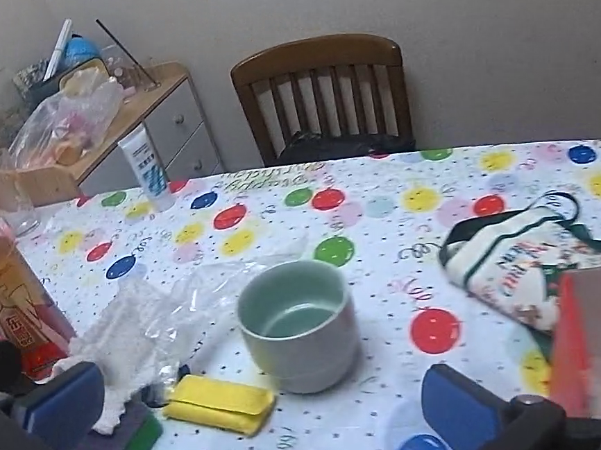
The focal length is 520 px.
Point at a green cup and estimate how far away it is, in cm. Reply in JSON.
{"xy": [324, 344], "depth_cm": 35.8}
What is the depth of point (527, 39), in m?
1.09
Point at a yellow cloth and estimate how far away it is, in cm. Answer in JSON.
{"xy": [200, 400], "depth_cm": 39.9}
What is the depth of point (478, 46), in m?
1.14
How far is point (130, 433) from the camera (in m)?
0.38
